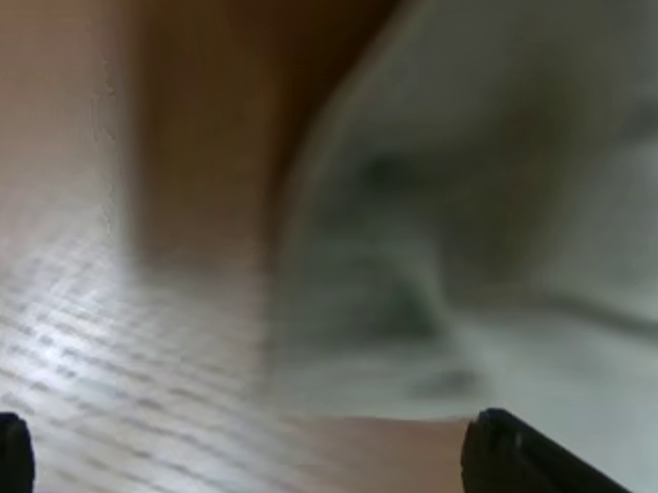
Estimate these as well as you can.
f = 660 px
Input: Tell me the distance from the viewpoint to the surface at (372,136).
[A] 0.15 metres
[B] 0.30 metres
Output: A
Input: depth of the surface at (313,358)
[A] 0.36 metres
[B] 1.74 metres
[C] 0.79 metres
[D] 0.16 metres
Output: D
Input: the depth at the surface at (224,374)?
[A] 0.63 metres
[B] 0.16 metres
[C] 0.32 metres
Output: B
